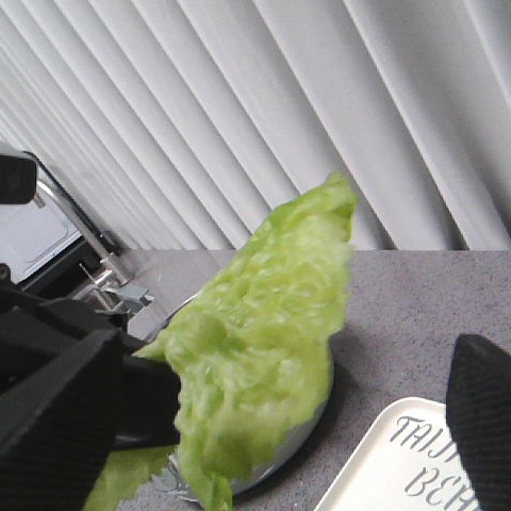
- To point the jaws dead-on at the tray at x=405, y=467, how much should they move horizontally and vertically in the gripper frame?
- Right 106mm; down 291mm.
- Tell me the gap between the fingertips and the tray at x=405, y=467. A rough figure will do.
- 408mm.
